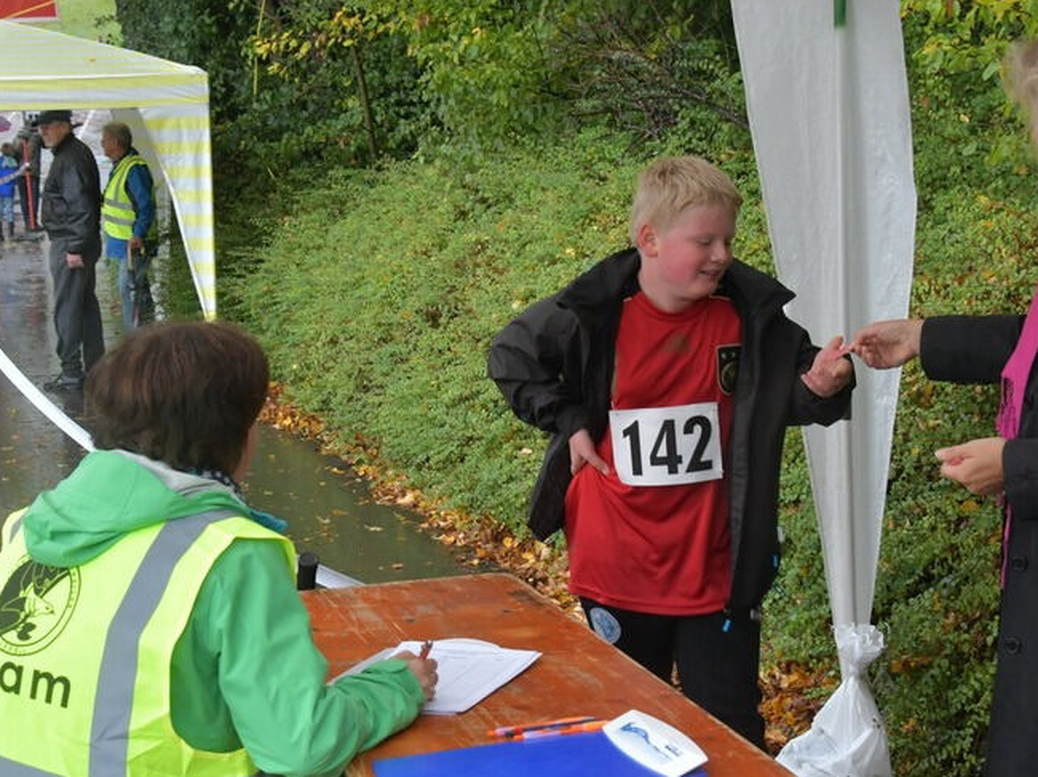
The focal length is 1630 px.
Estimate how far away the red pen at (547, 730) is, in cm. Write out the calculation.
Edges: (491, 735), (604, 722)
True size across the view ≈ 20.2 cm
Size in the image = √((604 − 491)² + (735 − 722)²) = 114 px
Depth = focal length × true size / size in the image = 1630 × 20.2 / 114 = 288.8 cm
